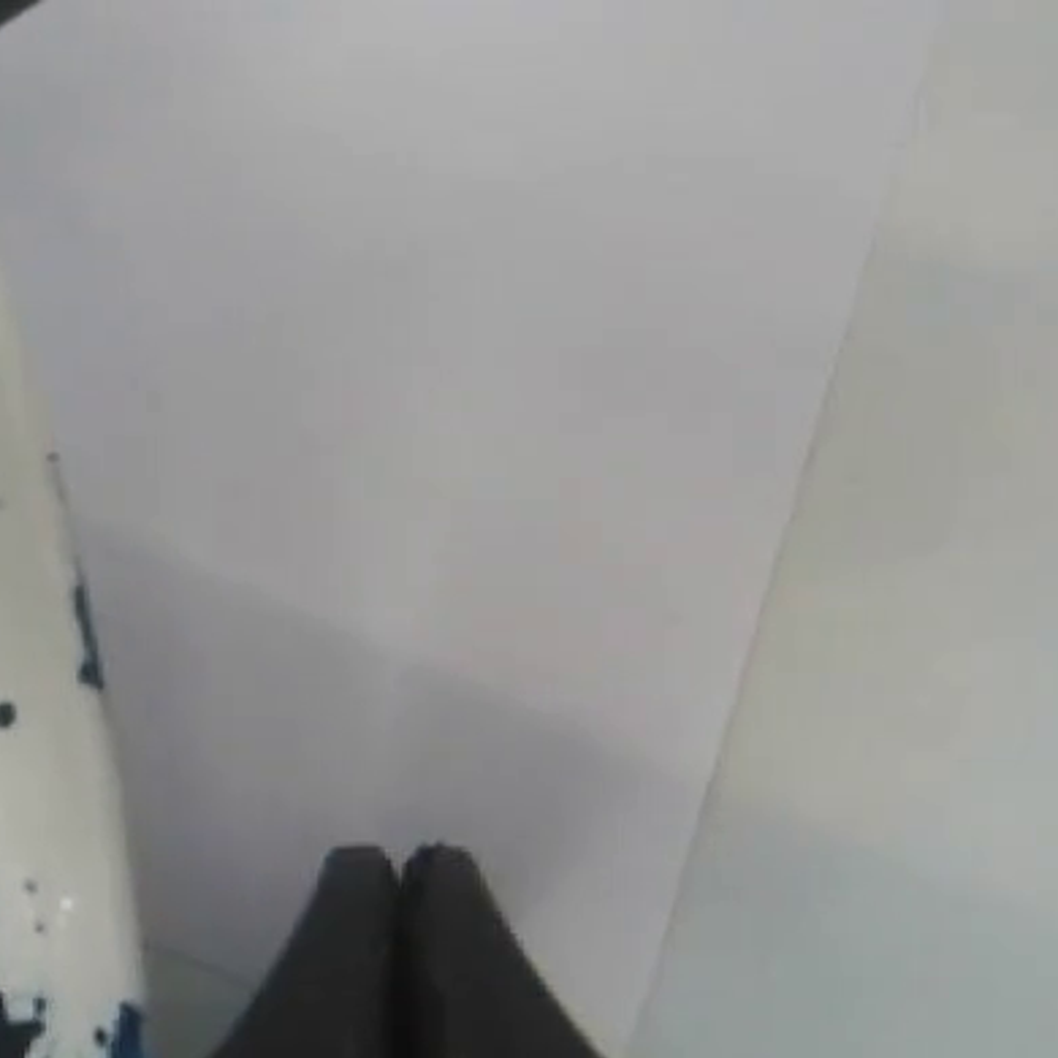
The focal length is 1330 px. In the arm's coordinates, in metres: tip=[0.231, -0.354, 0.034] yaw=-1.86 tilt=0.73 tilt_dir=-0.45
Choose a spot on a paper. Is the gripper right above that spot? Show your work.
Paper: at (413, 356)
Spot straight below the gripper: (380, 959)
Offset right in the image: about 0.003 m
Offset up in the image: about 0.067 m
Image right, in the arm's axes = (cos(yaw), sin(yaw)) = (cos(-1.86), sin(-1.86)) = (-0.285, -0.958)
Image up, in the arm's axes = (-sin(yaw), cos(yaw)) = (0.958, -0.285)
Move = offset right * image right + offset up * image up = 0.003 * (-0.285, -0.958) + 0.067 * (0.958, -0.285) = (0.063, -0.022) m
Target = tip + move = (0.231, -0.354) + (0.063, -0.022) = (0.294, -0.376) m
Length of the move = sqrt(0.063^2 + (-0.022)^2) = 0.067 m
Lined up (within 0.02 m)? 0.067 >= 0.02, so no
